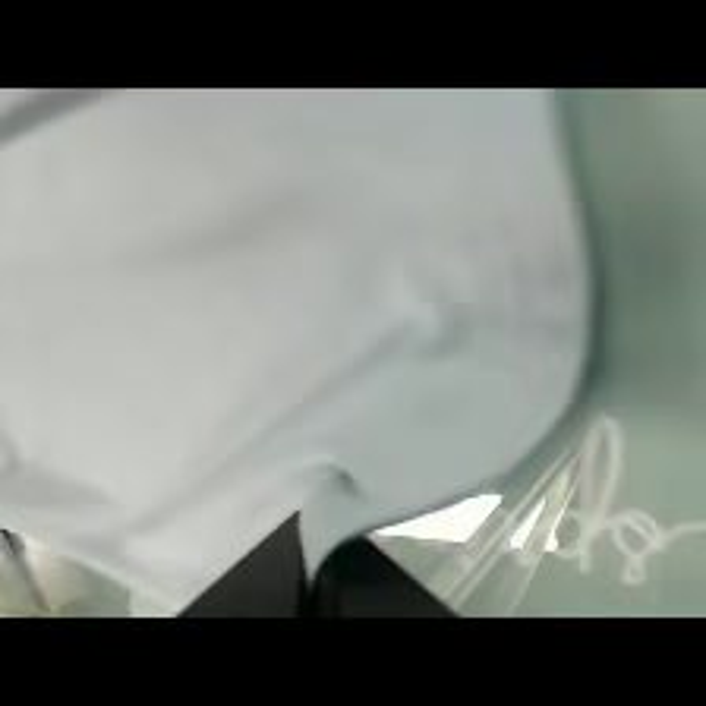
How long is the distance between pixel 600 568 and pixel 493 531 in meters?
0.031

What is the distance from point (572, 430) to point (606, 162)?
0.066 metres

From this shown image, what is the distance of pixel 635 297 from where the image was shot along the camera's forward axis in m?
0.151

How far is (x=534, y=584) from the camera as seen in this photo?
0.209 metres

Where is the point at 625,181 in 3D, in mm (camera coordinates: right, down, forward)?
(62, -41, 140)

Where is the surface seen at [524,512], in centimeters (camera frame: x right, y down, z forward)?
(6.0, 3.3, 20.0)

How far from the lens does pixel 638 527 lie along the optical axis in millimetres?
177

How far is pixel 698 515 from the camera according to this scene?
16.4 cm

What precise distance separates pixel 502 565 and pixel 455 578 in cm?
2.0

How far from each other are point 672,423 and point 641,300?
1.14 inches

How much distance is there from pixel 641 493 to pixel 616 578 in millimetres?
29

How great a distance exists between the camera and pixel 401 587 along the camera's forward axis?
0.144 metres

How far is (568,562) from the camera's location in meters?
0.197

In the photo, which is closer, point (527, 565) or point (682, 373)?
point (682, 373)

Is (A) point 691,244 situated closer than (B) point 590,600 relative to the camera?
Yes

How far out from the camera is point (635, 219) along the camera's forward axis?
0.466 feet

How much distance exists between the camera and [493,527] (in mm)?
210

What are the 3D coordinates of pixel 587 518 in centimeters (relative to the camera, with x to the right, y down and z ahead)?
(7.2, 3.2, 18.6)

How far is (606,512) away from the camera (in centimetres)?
18.1

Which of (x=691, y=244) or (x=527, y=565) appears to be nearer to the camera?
(x=691, y=244)
